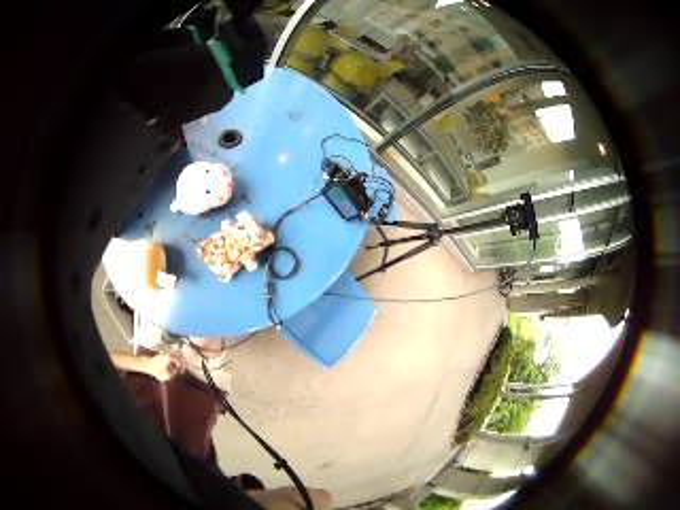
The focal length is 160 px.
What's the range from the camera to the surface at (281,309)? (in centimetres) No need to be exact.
Approximately 37 centimetres
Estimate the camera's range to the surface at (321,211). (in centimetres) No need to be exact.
Approximately 48 centimetres
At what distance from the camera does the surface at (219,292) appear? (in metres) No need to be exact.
Approximately 0.30 metres
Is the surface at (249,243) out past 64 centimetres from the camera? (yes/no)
No
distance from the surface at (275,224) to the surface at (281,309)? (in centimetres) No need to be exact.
Approximately 22 centimetres
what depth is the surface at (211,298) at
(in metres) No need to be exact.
Approximately 0.28 metres
